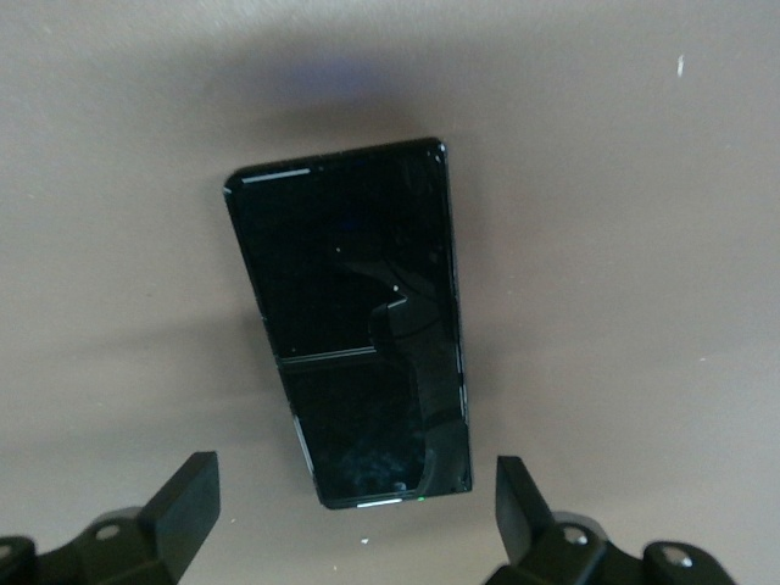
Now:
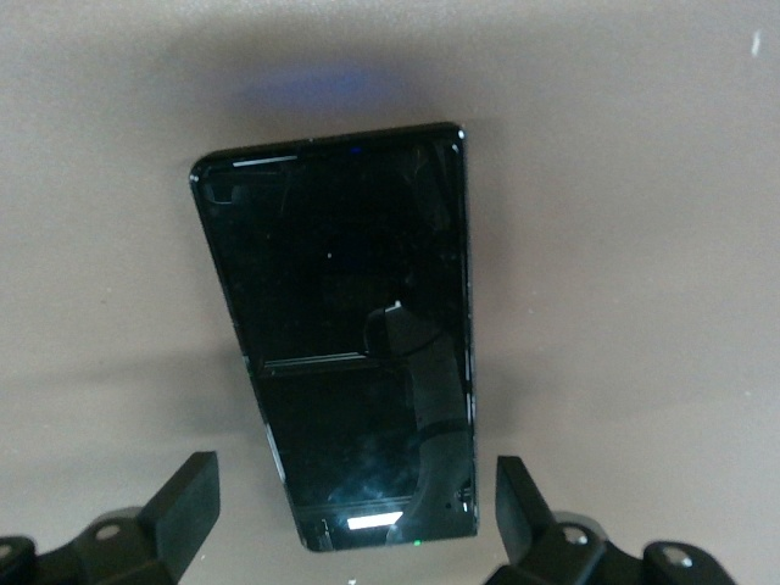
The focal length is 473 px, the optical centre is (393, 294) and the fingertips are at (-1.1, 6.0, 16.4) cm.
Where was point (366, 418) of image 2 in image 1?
[373, 388]
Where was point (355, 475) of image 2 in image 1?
[364, 438]
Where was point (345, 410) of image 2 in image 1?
[354, 376]
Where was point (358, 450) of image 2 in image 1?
[367, 416]
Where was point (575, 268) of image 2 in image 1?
[545, 254]
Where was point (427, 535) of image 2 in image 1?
[429, 493]
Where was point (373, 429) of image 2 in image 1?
[379, 398]
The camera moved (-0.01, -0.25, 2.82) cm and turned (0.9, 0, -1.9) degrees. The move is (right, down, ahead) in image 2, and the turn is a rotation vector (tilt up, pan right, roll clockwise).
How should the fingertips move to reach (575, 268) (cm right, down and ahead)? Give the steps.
Same point in image 1: (545, 254)
Lens distortion: small
Corrected for the turn = (545, 254) rotated by (-0.9, 0, 1.9) degrees = (546, 267)
Disparity in x = 546 − 575 = -29 px
Pixels from centre = 546 − 393 = 153 px
Depth = (focal length × move right − pixels from centre × move ahead) / disparity = (473 × (-0.01) − 153 × 2.82) / (-29) = (-4.73 − 431.46) / (-29) = -436.19 / (-29) = 15.0 cm
Right of the camera = (x − centre x) × depth / focal length = (575 − 393) × 15.0 / 473 = 5.8 cm
Down from the camera = (y − centre y) × depth / focal length = (268 − 294) × 15.0 / 473 = -0.8 cm
From the fingertips = (right, down, depth) − fingertips = (5.8, -0.8, 15.0) − (-1.1, 6.0, 16.4) = (6.9, -6.8, -1.4) cm
Between the fingers? no
